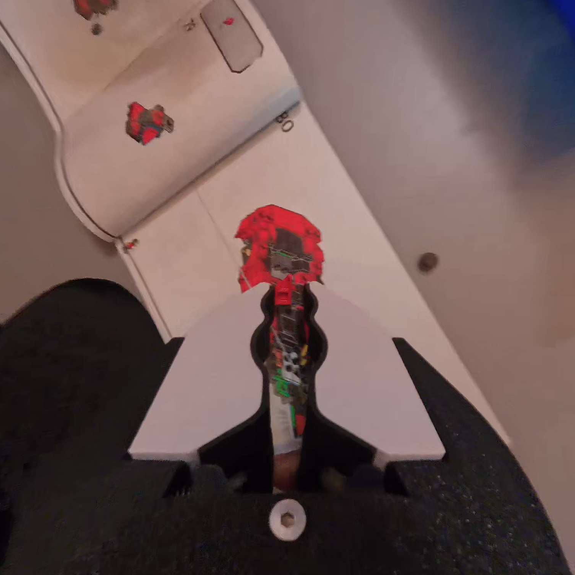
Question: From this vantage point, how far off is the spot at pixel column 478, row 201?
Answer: 134 millimetres

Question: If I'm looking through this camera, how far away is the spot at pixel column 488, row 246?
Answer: 133 millimetres

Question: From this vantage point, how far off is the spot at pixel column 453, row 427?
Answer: 65 millimetres

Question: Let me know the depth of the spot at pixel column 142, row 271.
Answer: 174 millimetres

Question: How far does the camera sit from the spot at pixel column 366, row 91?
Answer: 149 millimetres

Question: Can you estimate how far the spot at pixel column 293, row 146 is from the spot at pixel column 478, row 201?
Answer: 88 millimetres

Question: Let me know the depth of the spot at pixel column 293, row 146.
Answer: 156 millimetres

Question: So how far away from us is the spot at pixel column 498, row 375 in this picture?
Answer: 129 millimetres

